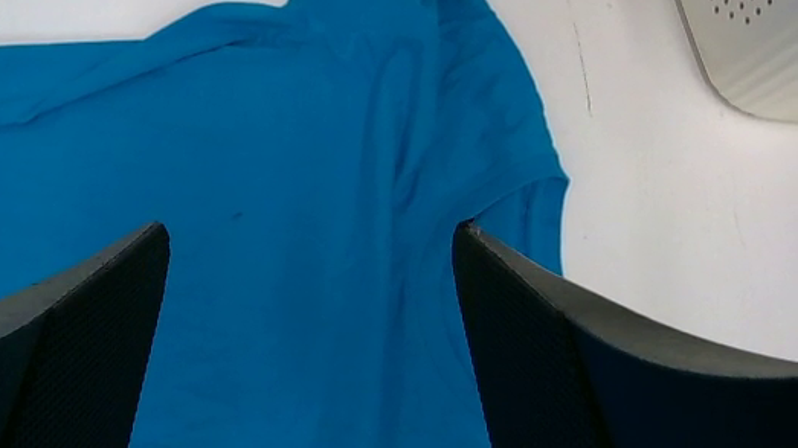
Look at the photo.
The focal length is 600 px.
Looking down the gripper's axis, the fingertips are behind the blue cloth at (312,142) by 18.2 centimetres.
